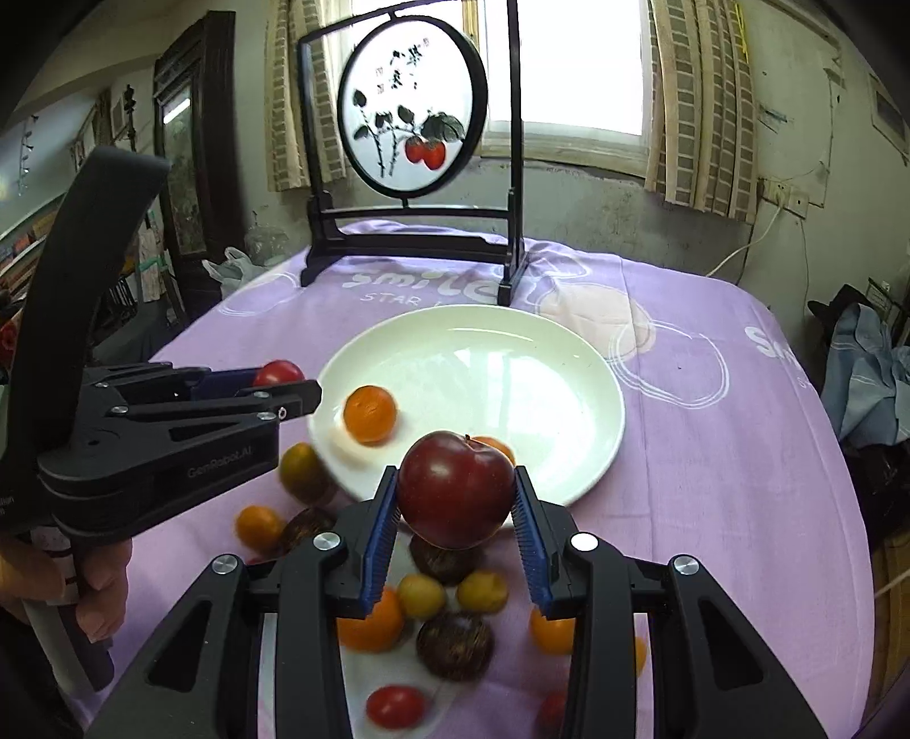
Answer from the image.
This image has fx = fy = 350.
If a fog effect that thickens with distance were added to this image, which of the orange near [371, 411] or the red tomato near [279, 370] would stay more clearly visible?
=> the red tomato
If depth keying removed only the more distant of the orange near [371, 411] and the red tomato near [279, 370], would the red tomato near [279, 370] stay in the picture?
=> yes
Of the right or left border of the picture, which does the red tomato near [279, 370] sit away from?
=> right
